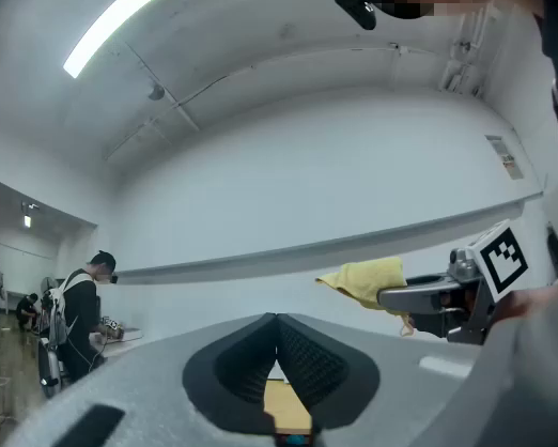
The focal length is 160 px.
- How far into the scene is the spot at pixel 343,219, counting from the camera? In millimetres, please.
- Approximately 968 mm.
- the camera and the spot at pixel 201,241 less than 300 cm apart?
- Yes.
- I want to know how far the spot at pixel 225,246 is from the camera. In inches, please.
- It's 44.2 in away.
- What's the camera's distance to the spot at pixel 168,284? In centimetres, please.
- The spot at pixel 168,284 sits about 134.7 cm away.
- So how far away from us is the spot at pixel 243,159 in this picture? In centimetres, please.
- It's about 135.9 cm away.
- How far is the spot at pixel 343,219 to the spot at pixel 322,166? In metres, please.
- I'd say 0.433 m.
